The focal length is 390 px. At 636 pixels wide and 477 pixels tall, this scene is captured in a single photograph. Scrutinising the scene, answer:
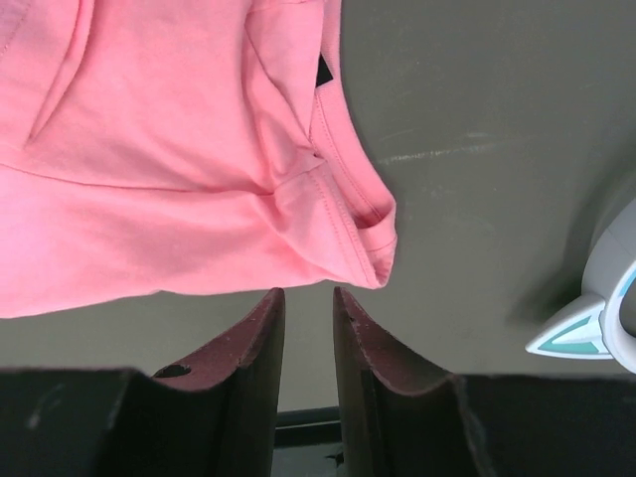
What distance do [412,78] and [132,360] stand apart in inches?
9.83

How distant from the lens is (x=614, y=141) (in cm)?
19.8

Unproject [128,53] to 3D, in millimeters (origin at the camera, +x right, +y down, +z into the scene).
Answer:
(-83, -83, 169)

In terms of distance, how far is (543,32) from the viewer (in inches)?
6.92

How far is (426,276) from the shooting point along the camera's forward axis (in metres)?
0.236

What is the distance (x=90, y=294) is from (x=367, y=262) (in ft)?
0.502

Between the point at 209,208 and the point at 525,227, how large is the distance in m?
0.176

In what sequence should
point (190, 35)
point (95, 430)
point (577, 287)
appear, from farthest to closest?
point (577, 287) → point (190, 35) → point (95, 430)

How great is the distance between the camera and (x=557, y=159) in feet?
0.665

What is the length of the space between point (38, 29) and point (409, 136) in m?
0.173

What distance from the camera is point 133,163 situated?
0.191 m

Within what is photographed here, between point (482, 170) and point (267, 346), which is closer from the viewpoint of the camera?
point (267, 346)

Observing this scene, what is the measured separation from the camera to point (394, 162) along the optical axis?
0.668 ft

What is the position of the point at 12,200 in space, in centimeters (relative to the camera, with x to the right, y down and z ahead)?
(-15.8, -2.2, 19.9)

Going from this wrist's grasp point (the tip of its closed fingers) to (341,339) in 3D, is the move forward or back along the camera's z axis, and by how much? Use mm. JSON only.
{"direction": "back", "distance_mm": 37}

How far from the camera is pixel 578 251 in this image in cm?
22.8

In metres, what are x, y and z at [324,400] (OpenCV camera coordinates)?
(0.005, 0.117, 0.286)

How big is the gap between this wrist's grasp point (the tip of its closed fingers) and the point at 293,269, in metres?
0.062

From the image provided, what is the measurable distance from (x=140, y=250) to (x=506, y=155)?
0.200 meters

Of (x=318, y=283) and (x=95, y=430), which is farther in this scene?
(x=318, y=283)

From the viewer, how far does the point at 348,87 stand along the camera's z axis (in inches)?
7.36

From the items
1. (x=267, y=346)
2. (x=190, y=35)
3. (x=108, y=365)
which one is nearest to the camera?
(x=267, y=346)

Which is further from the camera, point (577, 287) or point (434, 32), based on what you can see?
point (577, 287)

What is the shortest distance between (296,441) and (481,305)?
0.179m

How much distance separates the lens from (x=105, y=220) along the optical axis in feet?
0.675

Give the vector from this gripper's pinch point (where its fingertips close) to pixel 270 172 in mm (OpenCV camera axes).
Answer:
(-20, -55, 46)

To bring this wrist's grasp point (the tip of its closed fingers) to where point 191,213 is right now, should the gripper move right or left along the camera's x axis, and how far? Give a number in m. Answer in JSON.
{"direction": "left", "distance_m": 0.062}
